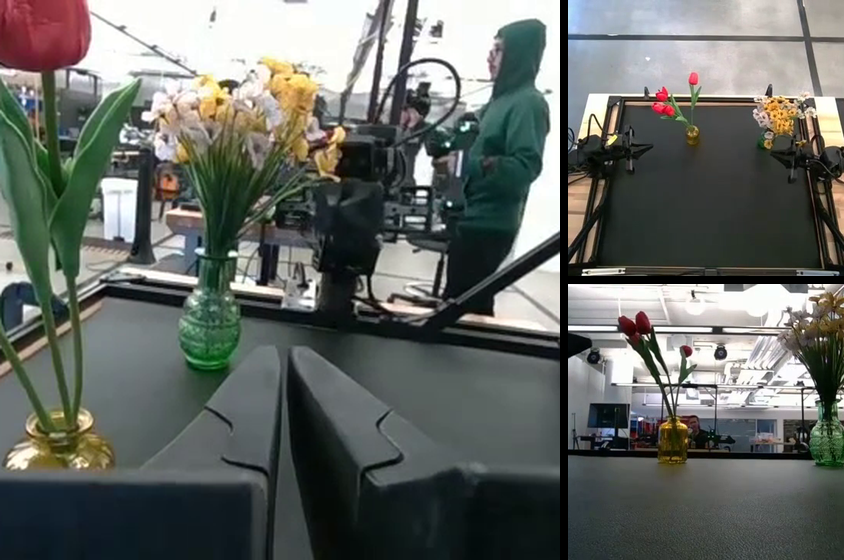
- the spot at (47, 428) depth (centimeters): 26.8
- the spot at (294, 103) to the spot at (148, 454) depth separation (centimeters): 7.7
- far object the spot at (447, 377) vs the spot at (21, 176): spot at (447, 377)
- depth of the spot at (414, 369) (centimeters): 66.4
- distance from camera to the spot at (48, 195) (centimeters): 19.9
- est. distance the spot at (294, 103) to the spot at (47, 428) (centimeters): 37.1
- the spot at (21, 176) to the spot at (148, 454) straight line (centimeters): 31.9
